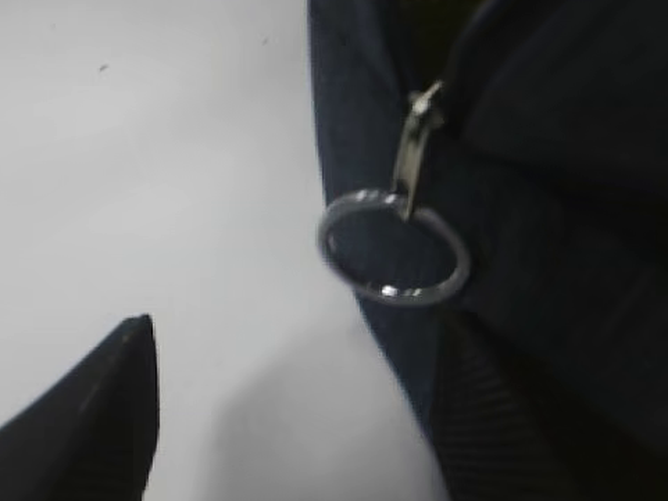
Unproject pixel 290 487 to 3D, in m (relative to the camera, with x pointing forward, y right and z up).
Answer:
(0.175, -0.011, -0.060)

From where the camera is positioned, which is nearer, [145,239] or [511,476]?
[511,476]

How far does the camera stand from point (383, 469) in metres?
0.177

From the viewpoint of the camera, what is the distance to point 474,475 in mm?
104

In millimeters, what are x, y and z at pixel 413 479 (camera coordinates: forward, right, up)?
(176, 20, -57)

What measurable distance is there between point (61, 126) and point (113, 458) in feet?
0.621

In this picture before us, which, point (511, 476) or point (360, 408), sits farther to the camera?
point (360, 408)

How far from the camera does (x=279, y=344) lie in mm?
198

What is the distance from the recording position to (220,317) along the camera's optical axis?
0.204 metres

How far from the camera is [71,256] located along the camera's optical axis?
21.8 centimetres

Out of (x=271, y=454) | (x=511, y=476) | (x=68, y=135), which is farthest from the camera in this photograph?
(x=68, y=135)

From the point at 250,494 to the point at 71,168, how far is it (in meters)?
0.134

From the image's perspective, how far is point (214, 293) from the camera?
20.9 centimetres

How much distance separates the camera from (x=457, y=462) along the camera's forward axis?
4.38 inches

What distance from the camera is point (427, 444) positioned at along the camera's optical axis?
0.181 meters

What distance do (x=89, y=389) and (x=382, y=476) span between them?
0.341 ft

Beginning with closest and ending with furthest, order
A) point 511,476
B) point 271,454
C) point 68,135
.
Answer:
point 511,476 → point 271,454 → point 68,135

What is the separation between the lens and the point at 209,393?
0.190m

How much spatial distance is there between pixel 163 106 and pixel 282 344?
115mm

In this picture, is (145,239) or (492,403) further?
(145,239)

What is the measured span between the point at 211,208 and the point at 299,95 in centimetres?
6.3

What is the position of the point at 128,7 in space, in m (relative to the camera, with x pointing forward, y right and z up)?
(0.295, -0.091, 0.108)

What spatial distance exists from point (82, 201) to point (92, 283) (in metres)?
0.035
